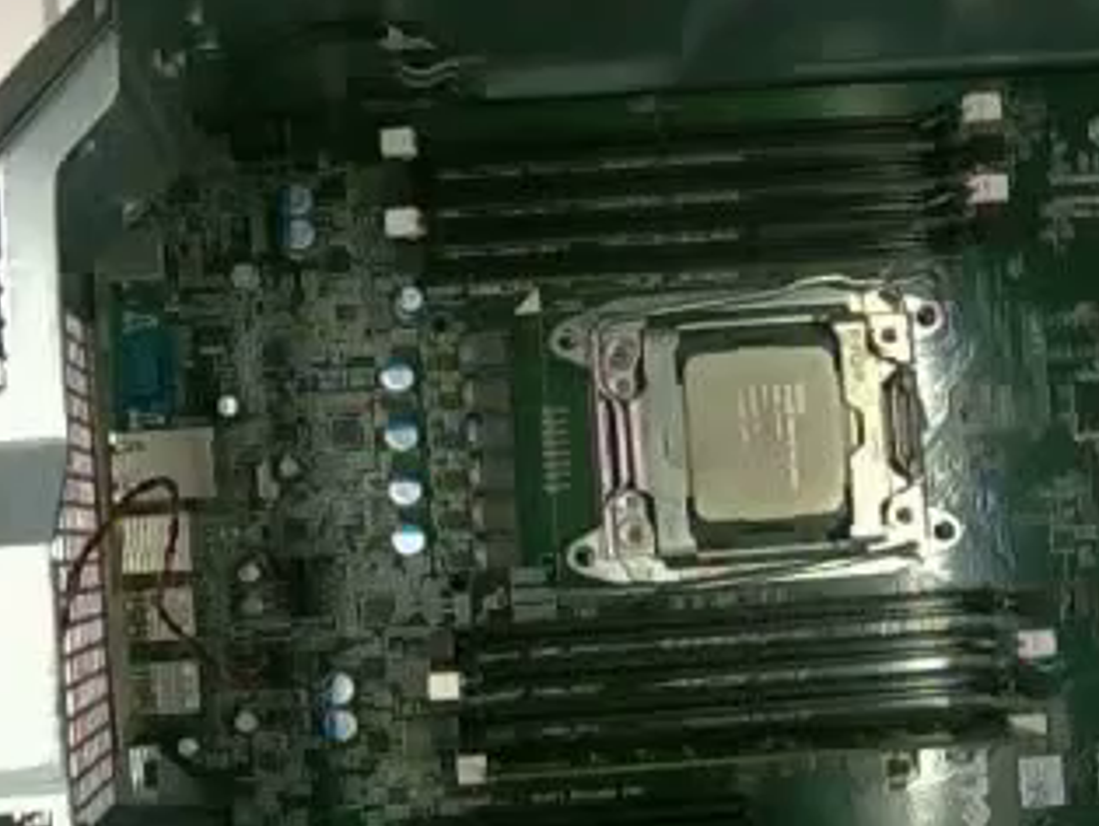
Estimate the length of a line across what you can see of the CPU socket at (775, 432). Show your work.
Real size ≈ 8.4 cm
Opposite edges: (596, 444), (921, 423)
Size in the image = √((921 - 596)² + (444 - 423)²) = 326 px
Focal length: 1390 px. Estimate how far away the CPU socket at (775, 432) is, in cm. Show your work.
Distance = focal length × real size / size in the image = 1390 × 8.4 / 326 = 35.8 cm
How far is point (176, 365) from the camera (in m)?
0.358
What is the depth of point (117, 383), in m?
0.345
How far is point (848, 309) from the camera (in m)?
0.359
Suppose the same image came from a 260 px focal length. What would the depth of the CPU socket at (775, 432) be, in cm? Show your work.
Distance = focal length × real size / size in the image = 260 × 8.4 / 326 = 6.7 cm
